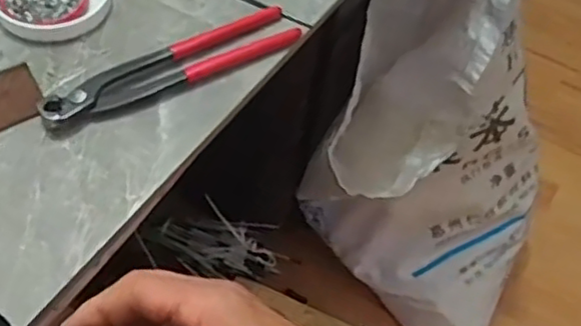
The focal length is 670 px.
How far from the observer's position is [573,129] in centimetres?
163.7

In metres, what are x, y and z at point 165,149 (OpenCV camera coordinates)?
(-0.085, -0.009, 0.449)

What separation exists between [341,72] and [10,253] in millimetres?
541

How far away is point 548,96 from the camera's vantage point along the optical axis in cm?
168.8

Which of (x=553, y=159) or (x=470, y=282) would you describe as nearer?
(x=470, y=282)

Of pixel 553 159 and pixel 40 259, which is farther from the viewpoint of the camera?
pixel 553 159

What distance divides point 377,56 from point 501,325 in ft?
2.08

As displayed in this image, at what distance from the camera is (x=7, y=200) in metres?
0.41

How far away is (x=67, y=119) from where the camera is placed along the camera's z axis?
43.7cm

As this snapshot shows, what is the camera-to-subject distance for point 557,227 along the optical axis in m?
1.43

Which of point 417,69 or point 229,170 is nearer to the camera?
point 417,69

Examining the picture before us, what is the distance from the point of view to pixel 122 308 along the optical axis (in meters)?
0.31

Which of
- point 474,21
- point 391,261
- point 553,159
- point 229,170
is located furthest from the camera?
point 553,159

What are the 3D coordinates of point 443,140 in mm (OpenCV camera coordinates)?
(189, -29, 835)

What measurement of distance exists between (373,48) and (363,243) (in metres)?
0.40

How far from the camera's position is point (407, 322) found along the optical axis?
1223mm

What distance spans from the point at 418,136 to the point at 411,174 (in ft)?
0.26

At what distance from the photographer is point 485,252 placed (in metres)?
1.21

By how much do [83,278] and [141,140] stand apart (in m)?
0.10

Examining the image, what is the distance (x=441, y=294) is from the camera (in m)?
1.18

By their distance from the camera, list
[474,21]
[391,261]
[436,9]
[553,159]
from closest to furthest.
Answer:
[474,21] < [436,9] < [391,261] < [553,159]

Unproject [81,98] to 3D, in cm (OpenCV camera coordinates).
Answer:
(-14.1, -4.4, 44.3)
